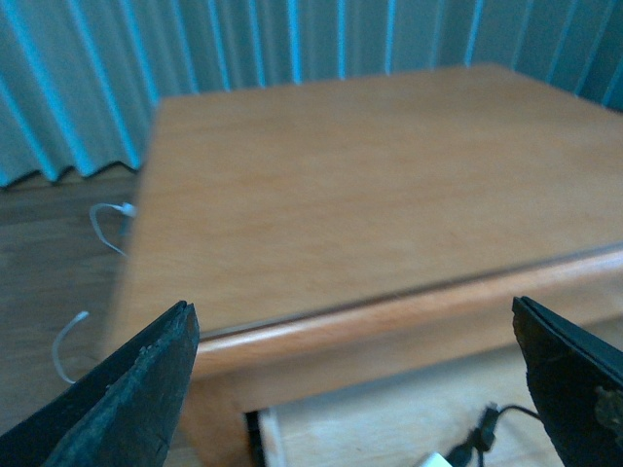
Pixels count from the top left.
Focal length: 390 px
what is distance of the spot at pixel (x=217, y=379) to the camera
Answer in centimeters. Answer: About 21.6 centimeters
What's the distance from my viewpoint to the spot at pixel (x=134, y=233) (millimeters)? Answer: About 274 millimeters
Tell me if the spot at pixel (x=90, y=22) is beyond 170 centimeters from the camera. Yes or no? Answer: No
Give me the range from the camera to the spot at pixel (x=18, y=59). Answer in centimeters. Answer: About 112.4 centimeters
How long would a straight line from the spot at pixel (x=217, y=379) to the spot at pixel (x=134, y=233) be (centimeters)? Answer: About 12.4 centimeters
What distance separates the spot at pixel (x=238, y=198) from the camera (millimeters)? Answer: About 304 millimeters
